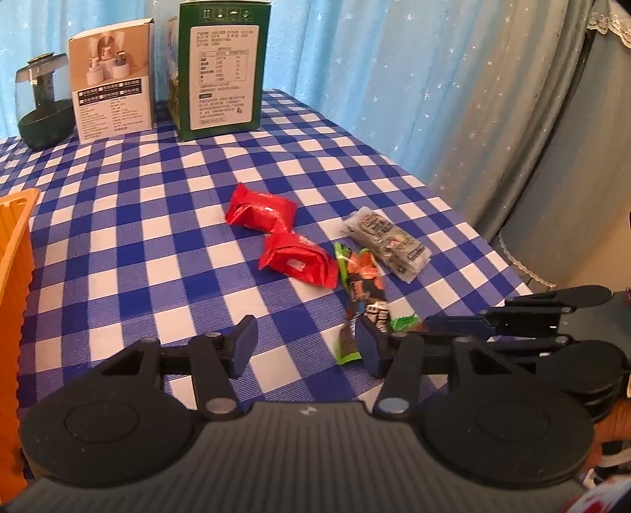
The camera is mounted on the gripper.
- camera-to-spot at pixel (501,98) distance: 76.6 cm.
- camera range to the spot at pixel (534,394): 5.1 cm.
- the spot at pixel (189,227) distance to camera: 26.0 cm.
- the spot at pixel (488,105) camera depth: 80.7 cm.
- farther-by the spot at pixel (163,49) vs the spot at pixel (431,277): 9.2 cm.
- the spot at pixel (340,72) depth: 67.1 cm.
